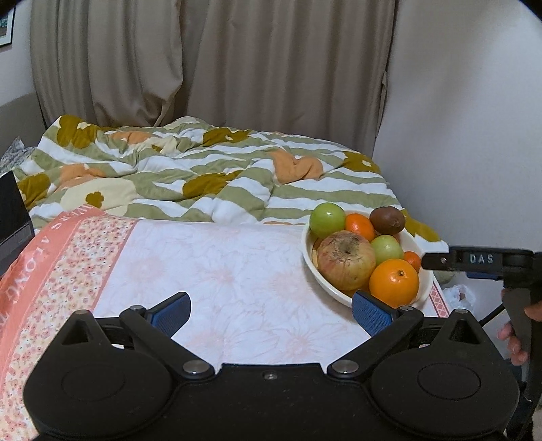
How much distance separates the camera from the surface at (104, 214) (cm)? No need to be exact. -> 42
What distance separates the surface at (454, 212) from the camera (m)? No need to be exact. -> 0.74
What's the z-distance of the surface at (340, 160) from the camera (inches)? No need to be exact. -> 41
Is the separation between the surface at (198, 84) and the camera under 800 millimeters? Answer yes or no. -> no
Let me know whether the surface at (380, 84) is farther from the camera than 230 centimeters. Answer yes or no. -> no
